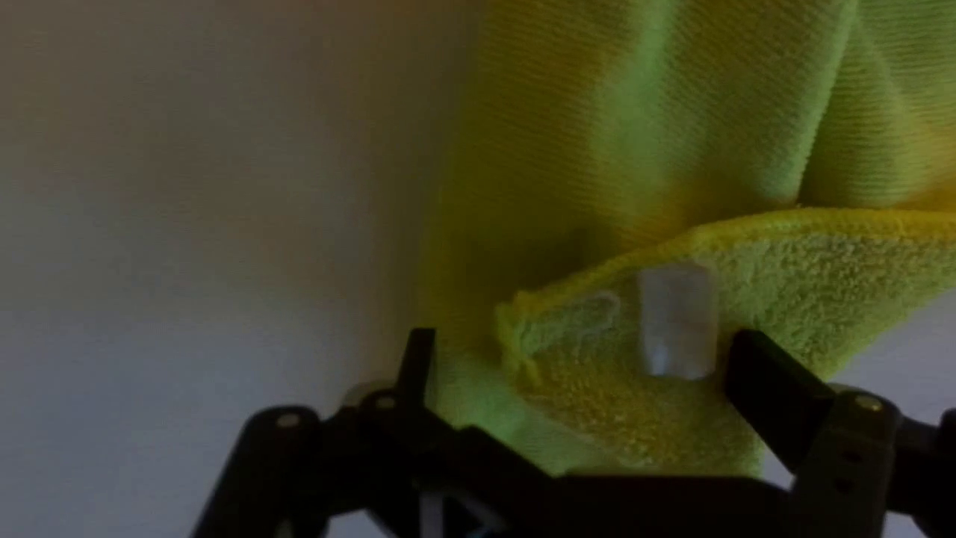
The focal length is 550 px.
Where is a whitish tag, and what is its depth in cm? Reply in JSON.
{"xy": [677, 321], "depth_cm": 14.8}
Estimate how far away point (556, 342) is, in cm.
15.3
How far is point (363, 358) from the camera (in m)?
0.179
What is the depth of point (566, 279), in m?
0.148
